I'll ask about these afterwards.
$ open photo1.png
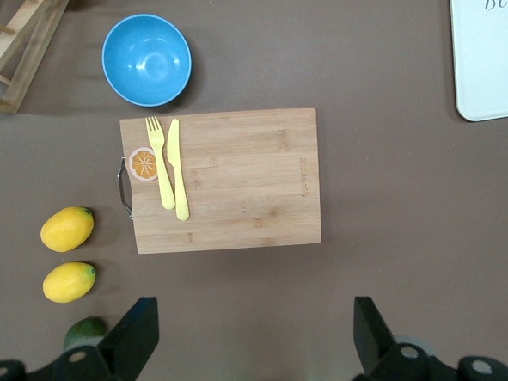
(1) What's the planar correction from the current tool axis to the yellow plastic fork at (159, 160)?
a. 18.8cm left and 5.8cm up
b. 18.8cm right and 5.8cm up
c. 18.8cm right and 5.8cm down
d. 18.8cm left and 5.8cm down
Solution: a
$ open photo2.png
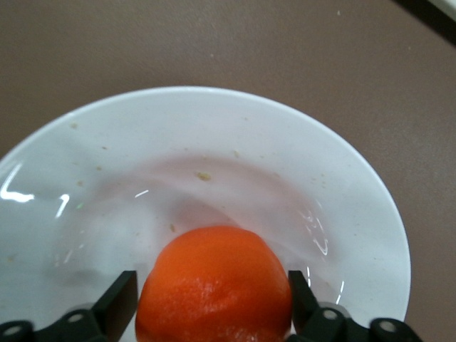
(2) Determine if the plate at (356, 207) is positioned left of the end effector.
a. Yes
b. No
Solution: b
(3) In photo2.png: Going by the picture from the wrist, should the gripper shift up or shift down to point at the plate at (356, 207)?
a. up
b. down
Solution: a
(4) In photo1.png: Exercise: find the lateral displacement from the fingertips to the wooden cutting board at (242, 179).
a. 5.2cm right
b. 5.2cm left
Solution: b
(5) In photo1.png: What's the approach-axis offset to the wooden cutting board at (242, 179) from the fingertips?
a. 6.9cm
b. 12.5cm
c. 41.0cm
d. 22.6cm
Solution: c
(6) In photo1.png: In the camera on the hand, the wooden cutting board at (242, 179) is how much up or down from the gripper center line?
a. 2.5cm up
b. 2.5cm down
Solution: a
